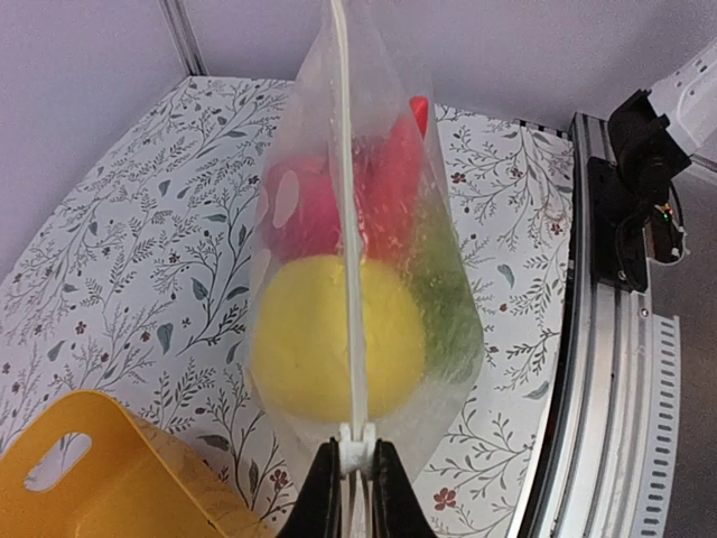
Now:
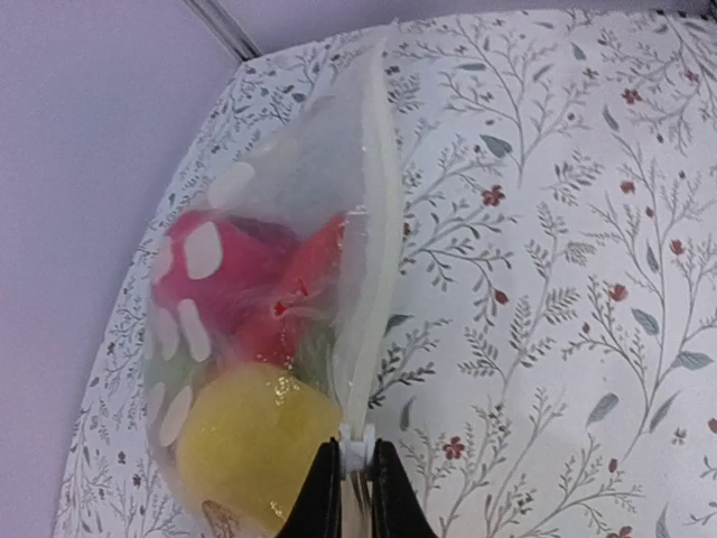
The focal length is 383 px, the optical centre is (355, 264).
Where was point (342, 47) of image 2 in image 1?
[267, 90]
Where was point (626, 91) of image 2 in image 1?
[456, 174]
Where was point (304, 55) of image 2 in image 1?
[237, 87]
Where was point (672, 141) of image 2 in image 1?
[476, 213]
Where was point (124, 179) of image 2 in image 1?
[68, 142]
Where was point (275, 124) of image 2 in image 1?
[197, 136]
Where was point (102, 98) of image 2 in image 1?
[73, 69]
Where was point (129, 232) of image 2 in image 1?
[57, 187]
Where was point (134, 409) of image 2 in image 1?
[27, 329]
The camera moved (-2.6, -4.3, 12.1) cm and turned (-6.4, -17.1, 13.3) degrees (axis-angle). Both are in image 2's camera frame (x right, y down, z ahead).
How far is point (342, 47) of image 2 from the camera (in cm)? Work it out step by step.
Match in image 1: (267, 90)
Lens distortion: too large to triangulate
Estimated depth ≈ 44.9 cm
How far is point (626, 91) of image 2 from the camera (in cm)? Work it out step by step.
Match in image 1: (456, 174)
Lens distortion: too large to triangulate
Estimated depth ≈ 24.9 cm
